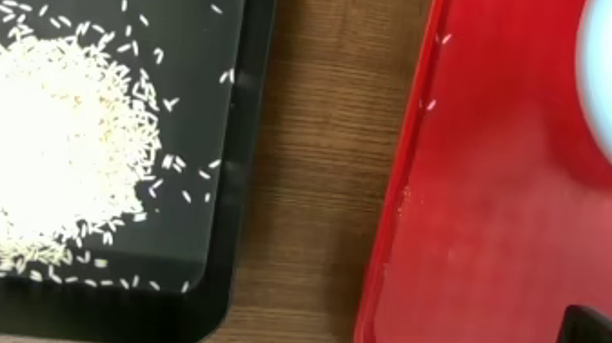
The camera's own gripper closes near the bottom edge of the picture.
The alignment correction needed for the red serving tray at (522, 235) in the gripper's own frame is 14 centimeters right and 12 centimeters down.
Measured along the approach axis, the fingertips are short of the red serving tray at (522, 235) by 20 centimeters.
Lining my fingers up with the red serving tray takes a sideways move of 14 centimeters right.
